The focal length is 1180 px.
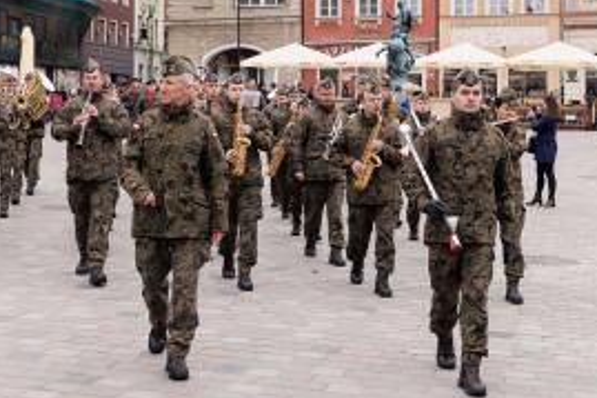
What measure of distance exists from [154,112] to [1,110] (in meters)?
7.06

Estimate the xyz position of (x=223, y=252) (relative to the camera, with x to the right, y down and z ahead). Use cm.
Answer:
(-68, 47, 1056)

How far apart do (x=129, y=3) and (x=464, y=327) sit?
71.3m

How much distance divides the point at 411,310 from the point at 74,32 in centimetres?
5149

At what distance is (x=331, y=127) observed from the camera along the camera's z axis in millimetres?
11130

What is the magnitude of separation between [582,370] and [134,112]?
12.6 m

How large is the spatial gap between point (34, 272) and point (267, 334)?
10.4ft

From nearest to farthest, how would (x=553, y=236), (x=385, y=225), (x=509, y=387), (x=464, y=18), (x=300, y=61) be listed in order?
(x=509, y=387) < (x=385, y=225) < (x=553, y=236) < (x=300, y=61) < (x=464, y=18)

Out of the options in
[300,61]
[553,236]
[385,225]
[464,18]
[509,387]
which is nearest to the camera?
[509,387]

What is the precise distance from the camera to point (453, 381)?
6.86m

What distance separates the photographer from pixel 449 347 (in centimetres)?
716

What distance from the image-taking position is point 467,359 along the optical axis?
21.8 ft

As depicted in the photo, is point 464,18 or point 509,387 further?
point 464,18

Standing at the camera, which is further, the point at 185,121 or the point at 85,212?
the point at 85,212

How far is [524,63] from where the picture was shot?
31.8 metres

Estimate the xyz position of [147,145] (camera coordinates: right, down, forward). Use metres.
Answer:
(-0.92, -0.32, 7.16)

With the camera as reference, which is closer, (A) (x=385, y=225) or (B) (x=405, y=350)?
(B) (x=405, y=350)

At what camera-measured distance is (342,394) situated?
21.2ft

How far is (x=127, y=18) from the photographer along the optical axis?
247 ft

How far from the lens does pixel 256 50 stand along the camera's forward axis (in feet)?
168

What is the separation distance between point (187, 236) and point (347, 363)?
1.24 m

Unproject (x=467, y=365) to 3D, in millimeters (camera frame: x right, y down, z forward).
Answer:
(914, 903, 6650)

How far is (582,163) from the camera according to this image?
87.3ft
